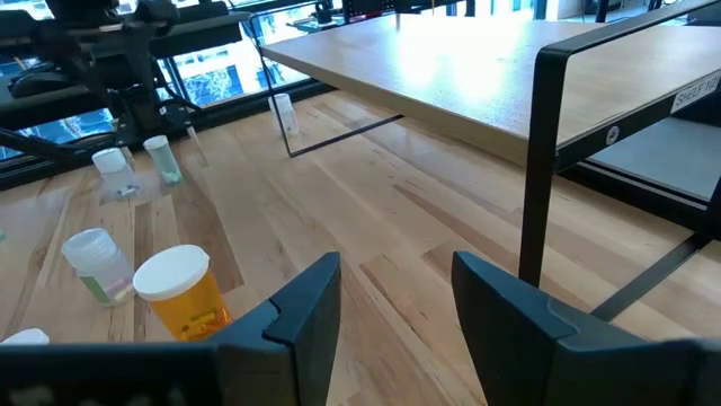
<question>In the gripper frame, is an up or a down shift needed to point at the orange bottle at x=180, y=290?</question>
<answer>down</answer>
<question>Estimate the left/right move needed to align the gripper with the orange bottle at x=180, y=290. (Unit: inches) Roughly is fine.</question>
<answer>left by 5 in</answer>
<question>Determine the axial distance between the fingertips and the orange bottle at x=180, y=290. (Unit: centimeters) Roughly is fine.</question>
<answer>approximately 9 cm</answer>
